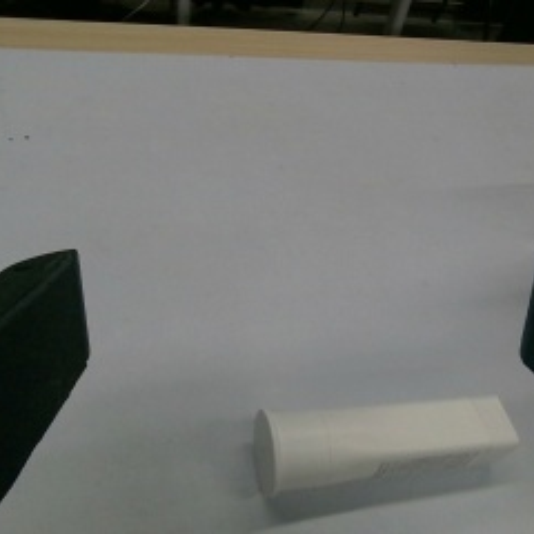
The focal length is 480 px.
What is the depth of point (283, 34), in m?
0.451
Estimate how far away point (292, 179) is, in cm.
27.9
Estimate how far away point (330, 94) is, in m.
0.352
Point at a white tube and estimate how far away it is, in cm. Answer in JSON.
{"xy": [337, 446], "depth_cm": 15.2}
